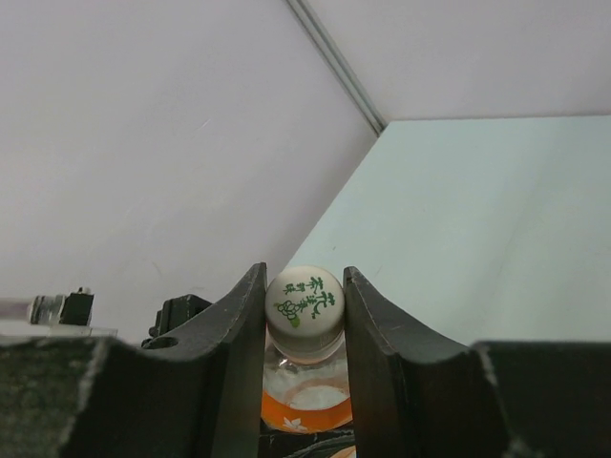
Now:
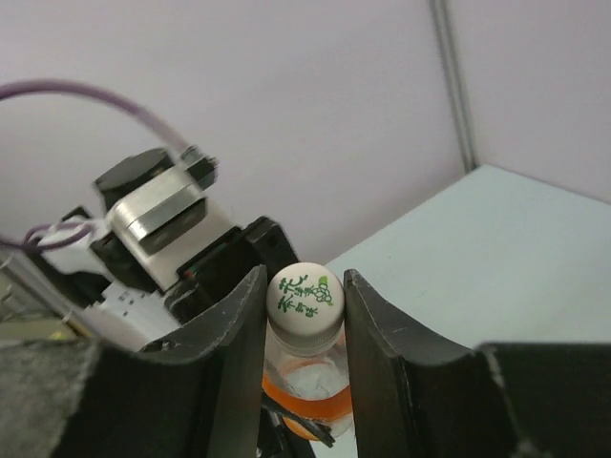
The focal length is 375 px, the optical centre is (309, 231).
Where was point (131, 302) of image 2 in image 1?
hidden
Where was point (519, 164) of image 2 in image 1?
[421, 110]
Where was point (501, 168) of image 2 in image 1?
[407, 119]
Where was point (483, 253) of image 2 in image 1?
[420, 209]
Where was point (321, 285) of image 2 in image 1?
moved
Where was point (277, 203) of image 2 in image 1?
[201, 240]
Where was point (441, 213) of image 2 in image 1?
[368, 184]
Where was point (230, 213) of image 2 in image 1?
[155, 271]
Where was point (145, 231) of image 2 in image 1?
out of view
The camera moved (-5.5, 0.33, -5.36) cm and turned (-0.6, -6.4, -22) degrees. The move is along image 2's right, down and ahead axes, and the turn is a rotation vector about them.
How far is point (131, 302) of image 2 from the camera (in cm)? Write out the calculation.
Match in image 1: hidden, so can't triangulate
Depth by eye ≈ 54.0 cm
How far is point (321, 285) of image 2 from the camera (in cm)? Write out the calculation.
Match in image 1: it moved, so can't triangulate
Depth by eye ≈ 13.3 cm
